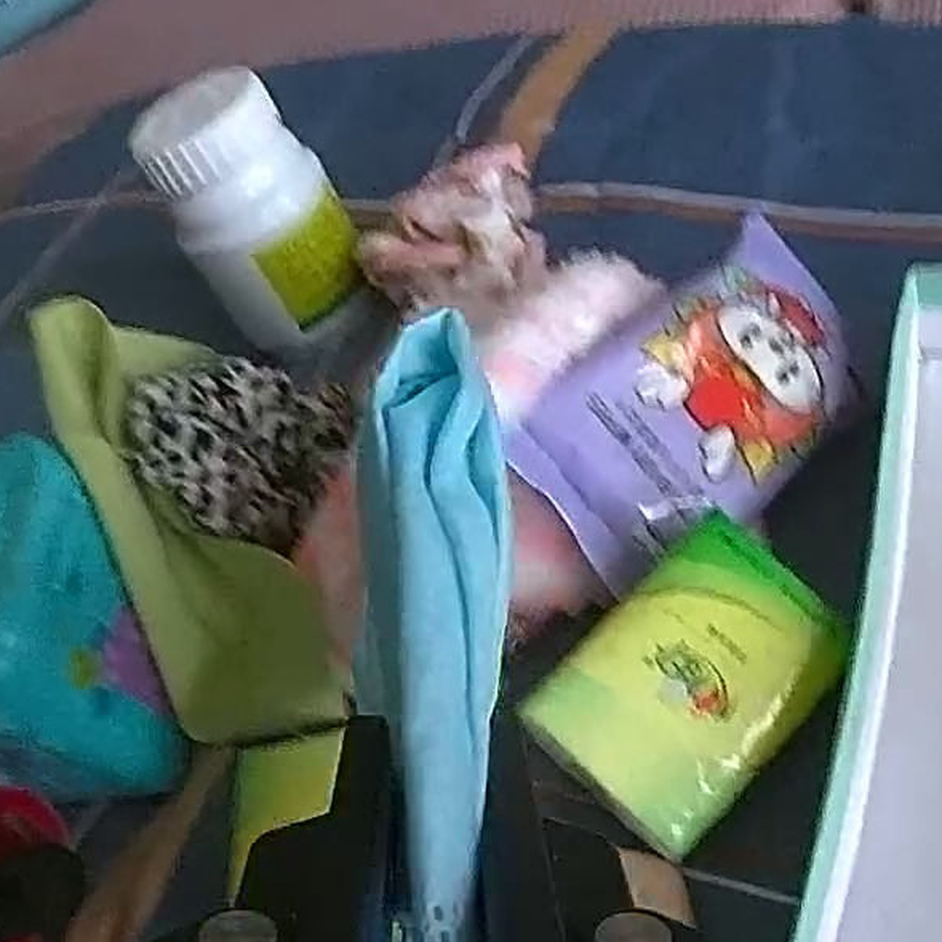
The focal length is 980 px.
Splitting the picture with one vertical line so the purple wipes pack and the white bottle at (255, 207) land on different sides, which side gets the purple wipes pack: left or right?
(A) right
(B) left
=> (A)
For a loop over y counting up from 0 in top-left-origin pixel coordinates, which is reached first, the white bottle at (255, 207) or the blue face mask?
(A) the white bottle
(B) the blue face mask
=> (A)
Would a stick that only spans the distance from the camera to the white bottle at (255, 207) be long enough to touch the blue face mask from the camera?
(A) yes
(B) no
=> (A)
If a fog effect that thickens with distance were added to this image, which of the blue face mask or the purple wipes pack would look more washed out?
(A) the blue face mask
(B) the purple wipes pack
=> (B)
